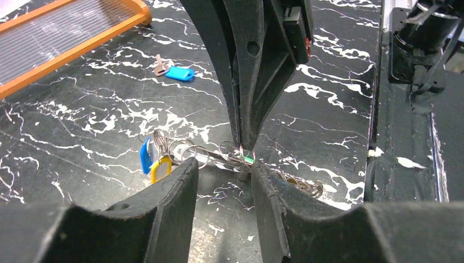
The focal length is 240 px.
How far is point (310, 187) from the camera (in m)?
0.248
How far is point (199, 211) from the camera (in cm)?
24.4
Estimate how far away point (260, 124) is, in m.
0.191
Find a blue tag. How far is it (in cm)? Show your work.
Location: (178, 73)
Endpoints: (167, 71), (193, 76)
Size in the image = √((193 - 167)² + (76 - 71)²) = 26 px
Actual size ≈ 4.2 cm
Distance = focal length × actual size / size in the image = 240 × 4.2 / 26 = 38.8 cm
